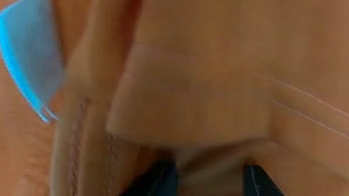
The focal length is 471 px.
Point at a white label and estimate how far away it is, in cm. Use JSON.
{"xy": [30, 51], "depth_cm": 12.1}
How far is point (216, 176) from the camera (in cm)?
15.0
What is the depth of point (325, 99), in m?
0.136
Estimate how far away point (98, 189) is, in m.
0.136
